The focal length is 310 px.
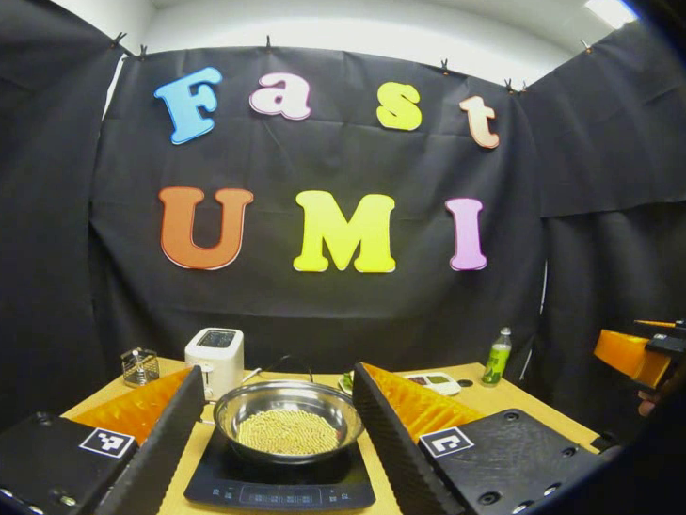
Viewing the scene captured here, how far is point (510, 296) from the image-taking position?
3.440 ft

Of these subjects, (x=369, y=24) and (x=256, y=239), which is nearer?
(x=256, y=239)

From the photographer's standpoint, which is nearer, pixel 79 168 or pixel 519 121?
pixel 79 168

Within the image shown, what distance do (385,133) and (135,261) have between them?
3.321 feet

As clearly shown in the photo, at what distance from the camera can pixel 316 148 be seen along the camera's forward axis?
976mm

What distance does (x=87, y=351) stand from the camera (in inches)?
25.88

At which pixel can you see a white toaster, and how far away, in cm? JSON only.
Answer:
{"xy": [215, 358], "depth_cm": 58.5}

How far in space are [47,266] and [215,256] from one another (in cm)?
54.6

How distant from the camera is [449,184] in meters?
1.052

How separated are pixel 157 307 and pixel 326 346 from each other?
56.7cm

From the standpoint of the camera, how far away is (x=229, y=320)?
34.45 inches

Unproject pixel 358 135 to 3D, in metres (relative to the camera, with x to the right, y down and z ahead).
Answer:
(0.070, -0.495, 1.003)

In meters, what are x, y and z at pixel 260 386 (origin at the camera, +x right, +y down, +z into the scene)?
(-0.149, 0.289, 0.523)

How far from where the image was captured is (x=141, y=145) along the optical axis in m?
0.808

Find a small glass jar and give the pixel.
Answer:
(139,364)

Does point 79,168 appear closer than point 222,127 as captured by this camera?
Yes

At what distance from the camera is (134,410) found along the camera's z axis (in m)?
0.080

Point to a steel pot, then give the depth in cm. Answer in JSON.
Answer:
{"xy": [288, 416], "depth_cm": 48.8}

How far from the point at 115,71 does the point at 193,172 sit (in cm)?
65.4

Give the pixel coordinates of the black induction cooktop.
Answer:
(279, 481)

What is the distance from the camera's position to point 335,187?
0.992 metres
